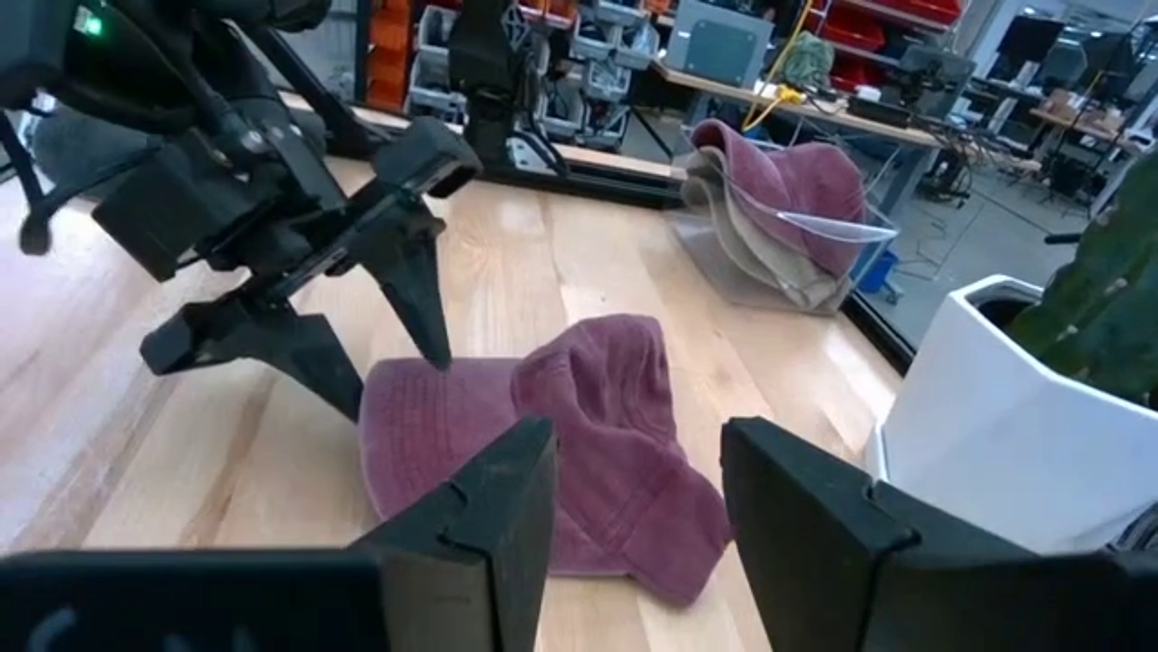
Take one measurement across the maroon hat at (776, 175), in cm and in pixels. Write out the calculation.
Physical size ≈ 17.8 cm
Opposite edges: (696, 126), (852, 221)
Size in pixels = √((852 − 696)² + (221 − 126)²) = 183 px
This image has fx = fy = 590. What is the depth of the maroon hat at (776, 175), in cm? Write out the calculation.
Depth = focal length × physical size / size in pixels = 590 × 17.8 / 183 = 57.4 cm
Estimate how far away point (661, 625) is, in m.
0.271
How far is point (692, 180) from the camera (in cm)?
62.7
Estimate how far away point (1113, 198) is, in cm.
28.4
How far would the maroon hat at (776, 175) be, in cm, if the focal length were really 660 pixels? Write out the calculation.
Depth = focal length × physical size / size in pixels = 660 × 17.8 / 183 = 64.2 cm
